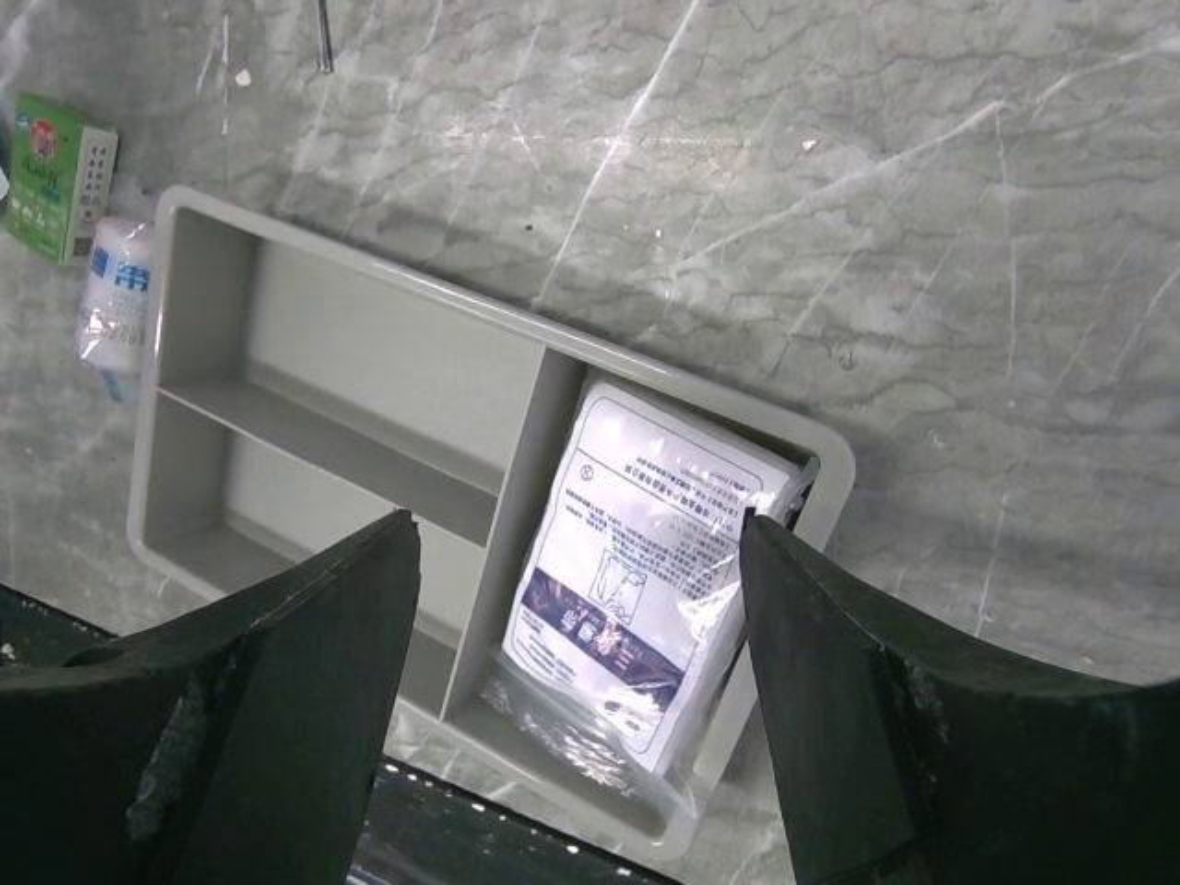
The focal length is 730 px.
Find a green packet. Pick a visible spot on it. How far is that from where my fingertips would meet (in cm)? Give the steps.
Where the fingertips would meet: pixel (577, 528), depth ≈ 14.9 cm
Green packet: pixel (63, 152), depth ≈ 27.5 cm
Ahead = object depth − fingertip depth = 27.5 − 14.9 = 12.6 cm
Right of the fingertips ≈ -20.2 cm
Down from the fingertips ≈ -12.8 cm
Distance = √(ahead² + right² + down²) = √(12.6² + (-20.2)² + (-12.8)²) = 27.0 cm
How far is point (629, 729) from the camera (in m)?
0.20
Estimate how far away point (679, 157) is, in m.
0.21
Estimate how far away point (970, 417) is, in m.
0.20
